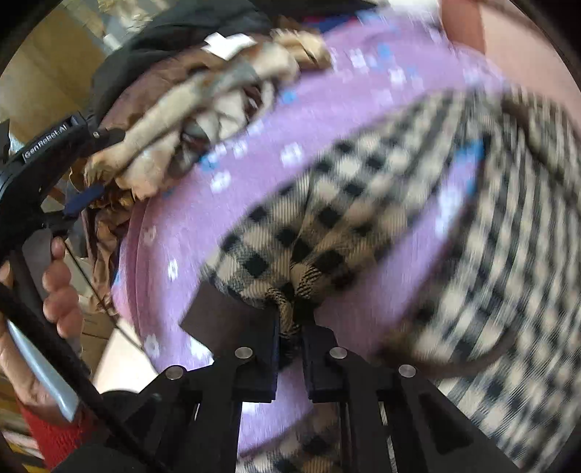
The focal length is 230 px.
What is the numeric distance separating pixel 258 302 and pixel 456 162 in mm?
171

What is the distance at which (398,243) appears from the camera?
0.118 metres

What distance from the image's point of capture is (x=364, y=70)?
22.6 cm

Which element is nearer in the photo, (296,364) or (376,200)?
(296,364)

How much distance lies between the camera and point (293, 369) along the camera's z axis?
0.102m

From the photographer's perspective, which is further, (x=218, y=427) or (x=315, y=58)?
(x=315, y=58)

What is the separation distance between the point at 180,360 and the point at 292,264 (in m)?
0.108

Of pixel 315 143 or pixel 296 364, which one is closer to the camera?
pixel 296 364

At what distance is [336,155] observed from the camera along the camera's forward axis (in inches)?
6.42

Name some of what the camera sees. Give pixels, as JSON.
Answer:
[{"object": "checked garment", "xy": [512, 242]}]

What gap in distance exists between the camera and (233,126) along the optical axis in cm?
23.6

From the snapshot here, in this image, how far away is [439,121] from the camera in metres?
0.152

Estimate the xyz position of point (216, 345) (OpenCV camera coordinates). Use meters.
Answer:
(-0.045, 0.065, 0.119)

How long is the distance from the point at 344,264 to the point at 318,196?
0.051 m

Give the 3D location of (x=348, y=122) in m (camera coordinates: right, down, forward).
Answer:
(0.053, -0.104, 0.180)

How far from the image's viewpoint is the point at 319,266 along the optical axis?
4.83 inches

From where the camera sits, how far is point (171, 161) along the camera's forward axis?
227mm

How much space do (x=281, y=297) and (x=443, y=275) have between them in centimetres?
9.1
